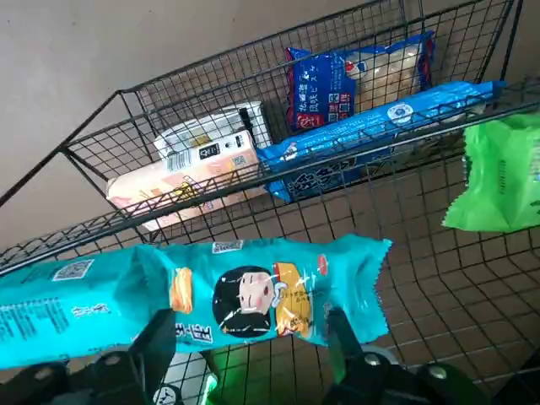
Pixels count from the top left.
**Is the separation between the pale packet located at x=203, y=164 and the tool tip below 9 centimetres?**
No

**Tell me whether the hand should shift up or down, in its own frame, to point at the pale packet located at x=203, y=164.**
up

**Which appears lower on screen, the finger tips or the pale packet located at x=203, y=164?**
The finger tips

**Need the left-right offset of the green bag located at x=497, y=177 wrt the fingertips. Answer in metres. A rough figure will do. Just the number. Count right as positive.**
0.11

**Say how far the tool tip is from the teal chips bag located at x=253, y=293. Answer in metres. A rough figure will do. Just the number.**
0.02

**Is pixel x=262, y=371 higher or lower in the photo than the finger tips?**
Lower

